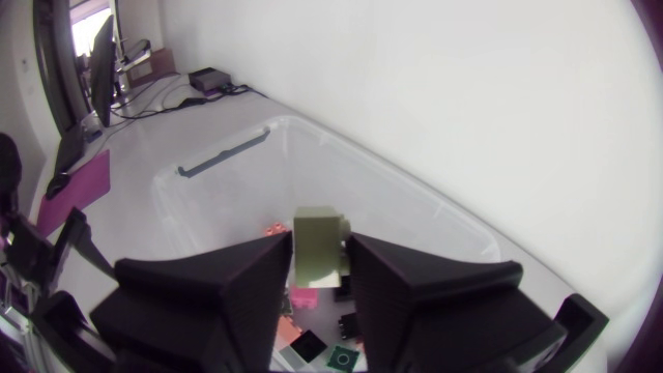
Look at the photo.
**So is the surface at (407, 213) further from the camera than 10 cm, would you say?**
yes

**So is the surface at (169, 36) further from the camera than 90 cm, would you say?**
yes

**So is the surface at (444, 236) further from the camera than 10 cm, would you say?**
yes

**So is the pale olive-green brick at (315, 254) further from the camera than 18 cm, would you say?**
no

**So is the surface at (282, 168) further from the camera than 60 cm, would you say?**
no

